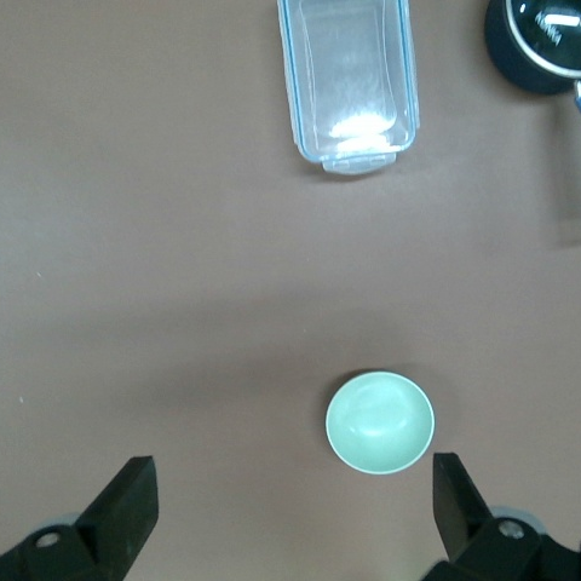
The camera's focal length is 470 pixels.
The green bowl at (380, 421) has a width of 6 inches.
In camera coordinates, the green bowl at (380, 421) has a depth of 25 inches.
